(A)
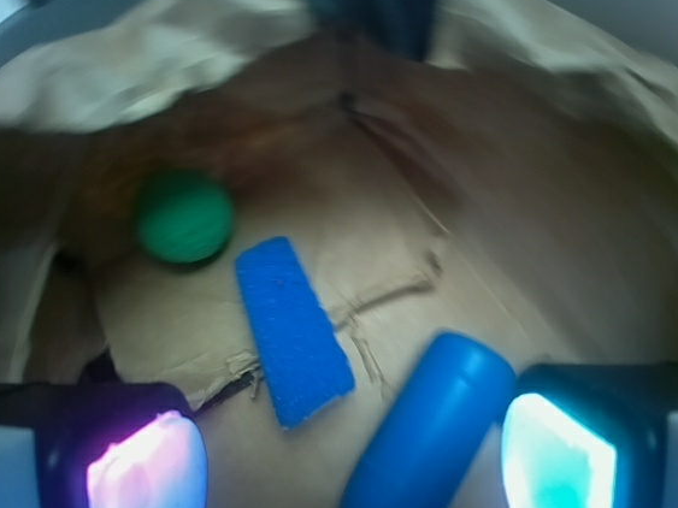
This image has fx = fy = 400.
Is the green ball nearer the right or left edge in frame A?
left
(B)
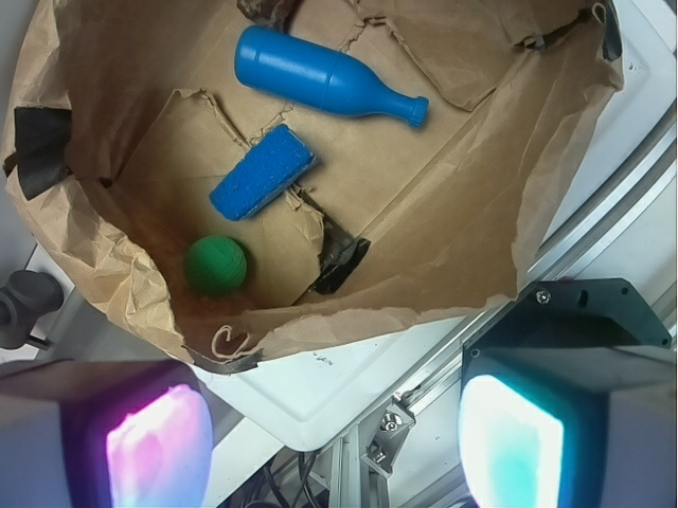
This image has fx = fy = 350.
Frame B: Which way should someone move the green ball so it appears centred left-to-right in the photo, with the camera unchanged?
right
